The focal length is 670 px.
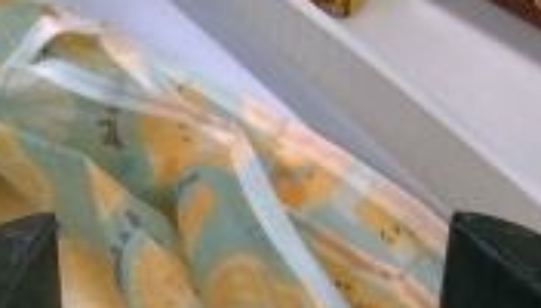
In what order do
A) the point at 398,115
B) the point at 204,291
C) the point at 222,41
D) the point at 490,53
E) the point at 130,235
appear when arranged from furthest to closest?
the point at 222,41
the point at 490,53
the point at 398,115
the point at 130,235
the point at 204,291

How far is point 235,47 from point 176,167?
4.05 inches

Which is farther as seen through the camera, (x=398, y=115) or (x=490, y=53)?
(x=490, y=53)

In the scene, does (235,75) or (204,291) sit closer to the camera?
(204,291)

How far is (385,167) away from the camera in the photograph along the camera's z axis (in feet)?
0.75

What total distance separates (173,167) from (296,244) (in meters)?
0.06

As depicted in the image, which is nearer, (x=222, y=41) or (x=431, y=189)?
(x=431, y=189)

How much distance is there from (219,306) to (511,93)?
152 mm

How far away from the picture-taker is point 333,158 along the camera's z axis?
0.627 feet

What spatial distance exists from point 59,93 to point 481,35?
15.9cm

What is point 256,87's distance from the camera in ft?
0.86

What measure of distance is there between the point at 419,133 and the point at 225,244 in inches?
3.45

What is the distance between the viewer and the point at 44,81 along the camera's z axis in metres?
0.19

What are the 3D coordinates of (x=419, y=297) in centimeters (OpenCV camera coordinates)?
(3.7, 3.6, 17.0)

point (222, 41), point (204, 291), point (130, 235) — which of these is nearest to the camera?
point (204, 291)

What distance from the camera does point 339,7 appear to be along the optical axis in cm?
27.6

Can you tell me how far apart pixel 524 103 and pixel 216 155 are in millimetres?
119

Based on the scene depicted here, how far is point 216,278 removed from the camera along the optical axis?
13.6 cm

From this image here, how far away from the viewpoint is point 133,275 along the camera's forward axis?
0.516 ft

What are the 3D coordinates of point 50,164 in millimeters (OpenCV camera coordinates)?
(-62, 3, 186)

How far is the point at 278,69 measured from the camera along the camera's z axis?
26.7 cm

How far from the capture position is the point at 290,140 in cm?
19.8

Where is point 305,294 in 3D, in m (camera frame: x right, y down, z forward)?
(0.007, 0.028, 0.133)
